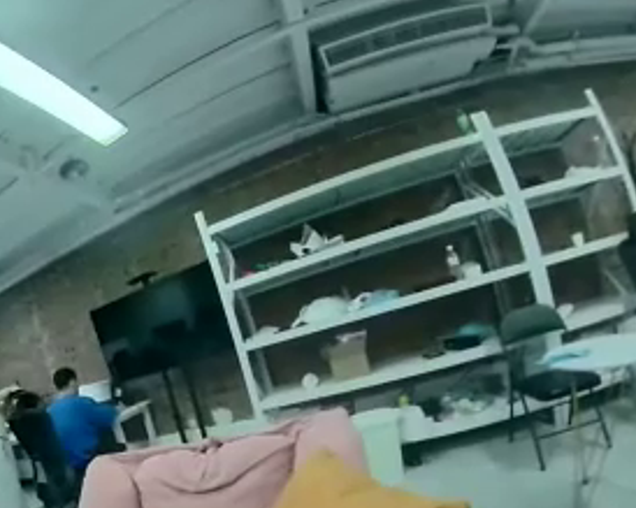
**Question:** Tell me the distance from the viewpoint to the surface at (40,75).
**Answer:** 1.3 m.

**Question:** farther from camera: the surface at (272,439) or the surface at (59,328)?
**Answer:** The surface at (59,328).

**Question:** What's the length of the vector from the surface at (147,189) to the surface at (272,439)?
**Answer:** 3.0 m.

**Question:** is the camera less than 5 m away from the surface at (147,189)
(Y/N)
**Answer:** Y.

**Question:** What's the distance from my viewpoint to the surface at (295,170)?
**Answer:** 3.1 m.

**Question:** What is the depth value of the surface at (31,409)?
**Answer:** 1.5 m.

